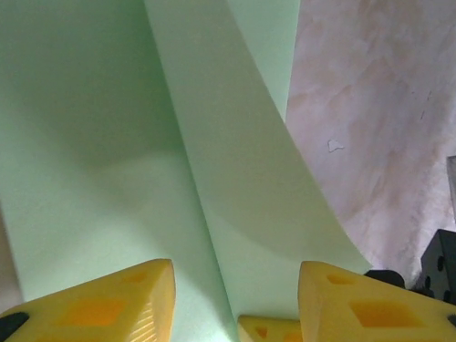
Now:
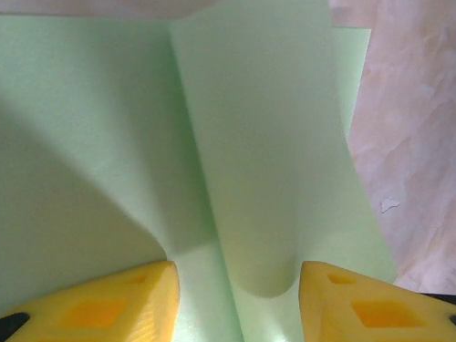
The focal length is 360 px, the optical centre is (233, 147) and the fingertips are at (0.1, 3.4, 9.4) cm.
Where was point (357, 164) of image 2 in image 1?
[305, 103]
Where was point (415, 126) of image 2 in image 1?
[354, 76]
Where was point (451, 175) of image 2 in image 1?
[389, 128]
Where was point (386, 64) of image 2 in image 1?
[326, 16]
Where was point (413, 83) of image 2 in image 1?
[350, 37]
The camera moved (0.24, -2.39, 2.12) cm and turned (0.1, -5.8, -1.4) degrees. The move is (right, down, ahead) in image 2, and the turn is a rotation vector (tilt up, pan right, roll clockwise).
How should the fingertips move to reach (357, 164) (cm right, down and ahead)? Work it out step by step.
Match in image 1: (305, 103)
Lens distortion: small
Without the rotation = (305, 103) rotated by (-0.1, 5.8, 1.4) degrees = (345, 105)
Shift in y = 105 - 164 = -59 px
Pixels from centre = 105 - 147 = -42 px
Depth = (focal length * move down - pixels from centre * move ahead) / shift = (360 * (-2.39) - (-42) * 2.12) / (-59) = (-860.4 - (-89.04)) / (-59) = -771.36 / (-59) = 13.1 cm
Right of the camera = (x - centre x) * depth / focal length = (357 - 233) * 13.1 / 360 = 4.5 cm
Down from the camera = (y - centre y) * depth / focal length = (164 - 147) * 13.1 / 360 = 0.6 cm
From the fingertips = (right, down, depth) - fingertips = (4.5, 0.6, 13.1) - (0.1, 3.4, 9.4) = (4.4, -2.8, 3.7) cm
Between the fingers? no
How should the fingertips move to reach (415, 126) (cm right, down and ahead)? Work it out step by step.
Match in image 1: (354, 76)
Lens distortion: small
Without the rotation = (354, 76) rotated by (-0.1, 5.8, 1.4) degrees = (398, 77)
Shift in y = 77 - 126 = -49 px
Pixels from centre = 77 - 147 = -70 px
Depth = (focal length * move down - pixels from centre * move ahead) / shift = (360 * (-2.39) - (-70) * 2.12) / (-49) = (-860.4 - (-148.4)) / (-49) = -712 / (-49) = 14.5 cm
Right of the camera = (x - centre x) * depth / focal length = (415 - 233) * 14.5 / 360 = 7.3 cm
Down from the camera = (y - centre y) * depth / focal length = (126 - 147) * 14.5 / 360 = -0.8 cm
From the fingertips = (right, down, depth) - fingertips = (7.3, -0.8, 14.5) - (0.1, 3.4, 9.4) = (7.2, -4.2, 5.1) cm
Between the fingers? no
